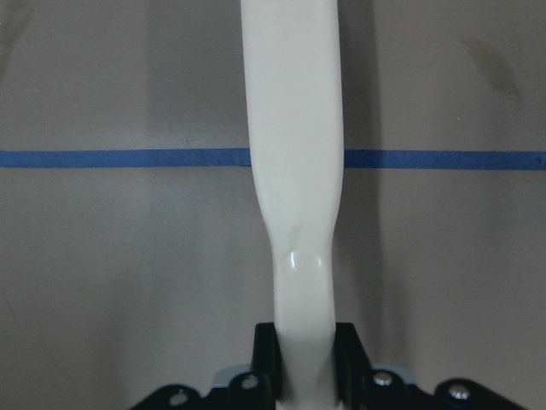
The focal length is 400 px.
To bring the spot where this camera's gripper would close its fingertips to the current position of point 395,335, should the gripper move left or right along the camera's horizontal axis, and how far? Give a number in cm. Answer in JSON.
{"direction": "right", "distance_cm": 5.5}

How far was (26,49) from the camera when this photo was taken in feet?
0.76

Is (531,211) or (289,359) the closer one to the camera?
(289,359)

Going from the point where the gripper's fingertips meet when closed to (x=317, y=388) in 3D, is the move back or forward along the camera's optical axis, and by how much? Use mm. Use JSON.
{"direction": "back", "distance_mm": 18}

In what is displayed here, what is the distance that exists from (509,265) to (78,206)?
24.6cm

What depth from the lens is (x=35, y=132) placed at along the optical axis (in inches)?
9.16

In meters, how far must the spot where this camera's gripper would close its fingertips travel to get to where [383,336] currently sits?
0.08

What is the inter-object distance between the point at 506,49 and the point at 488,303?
0.14 meters

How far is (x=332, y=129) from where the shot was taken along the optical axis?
0.16m

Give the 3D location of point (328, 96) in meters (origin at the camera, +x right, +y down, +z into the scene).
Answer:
(0.022, -0.044, 0.163)

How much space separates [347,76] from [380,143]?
0.04m

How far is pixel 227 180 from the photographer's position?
22.4cm

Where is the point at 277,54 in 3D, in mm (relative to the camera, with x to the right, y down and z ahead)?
(1, -62, 164)

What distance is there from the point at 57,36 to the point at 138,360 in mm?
195

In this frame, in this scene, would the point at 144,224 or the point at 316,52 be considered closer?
the point at 316,52

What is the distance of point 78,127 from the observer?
23.0 centimetres

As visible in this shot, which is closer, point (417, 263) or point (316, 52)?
point (316, 52)

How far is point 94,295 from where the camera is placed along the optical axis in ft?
0.77

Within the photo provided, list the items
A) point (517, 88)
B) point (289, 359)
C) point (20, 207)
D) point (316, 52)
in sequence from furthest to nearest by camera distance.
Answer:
point (20, 207) > point (517, 88) > point (316, 52) > point (289, 359)

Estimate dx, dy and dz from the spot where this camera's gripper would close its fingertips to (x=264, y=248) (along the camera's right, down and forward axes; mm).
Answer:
(-18, -33, 65)

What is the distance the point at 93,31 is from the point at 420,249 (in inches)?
8.71

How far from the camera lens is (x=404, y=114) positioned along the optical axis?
8.42 inches

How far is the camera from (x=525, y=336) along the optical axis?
21.5cm

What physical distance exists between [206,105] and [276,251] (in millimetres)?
107

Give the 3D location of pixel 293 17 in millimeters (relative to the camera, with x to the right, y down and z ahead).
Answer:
(8, -78, 164)

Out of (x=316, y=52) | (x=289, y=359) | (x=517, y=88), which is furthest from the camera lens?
(x=517, y=88)

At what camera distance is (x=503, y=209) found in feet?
0.70
